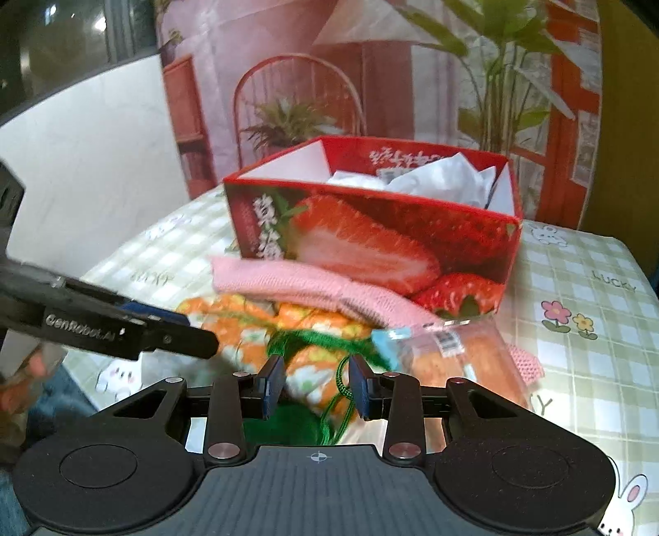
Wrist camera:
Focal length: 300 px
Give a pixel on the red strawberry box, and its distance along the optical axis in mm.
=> (370, 243), 279 mm
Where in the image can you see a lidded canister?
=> I can't spot any lidded canister.
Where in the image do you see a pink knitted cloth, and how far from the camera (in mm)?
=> (304, 284), 305 mm
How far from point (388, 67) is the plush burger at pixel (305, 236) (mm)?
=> I don't see the plush burger anywhere in the frame.
